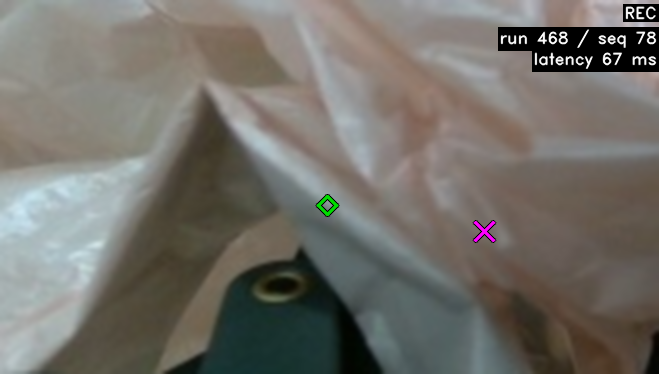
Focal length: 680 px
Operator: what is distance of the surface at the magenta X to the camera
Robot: 5.6 centimeters
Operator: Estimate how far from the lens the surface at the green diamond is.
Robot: 5.8 centimeters
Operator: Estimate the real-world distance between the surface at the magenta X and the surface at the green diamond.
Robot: 1.3 centimeters
